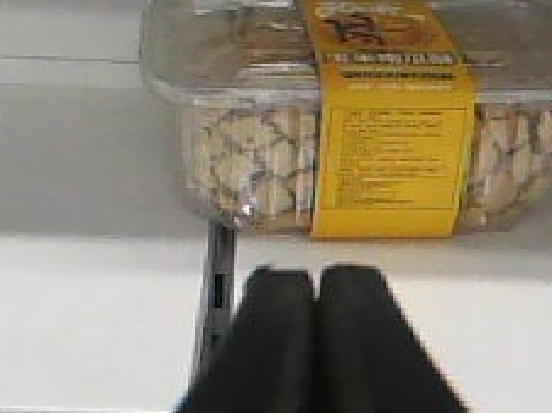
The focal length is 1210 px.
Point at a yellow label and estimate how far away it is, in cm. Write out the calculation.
Location: (399, 94)
Endpoints: (323, 117), (472, 117)
Size in the image = 472 - 323 = 149 px
Physical size ≈ 7.0 cm
Depth = focal length · physical size / size in the image = 1210 · 7.0 / 149 = 56.8 cm
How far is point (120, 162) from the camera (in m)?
0.68
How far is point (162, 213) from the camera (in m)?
0.63
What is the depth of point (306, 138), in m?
0.57
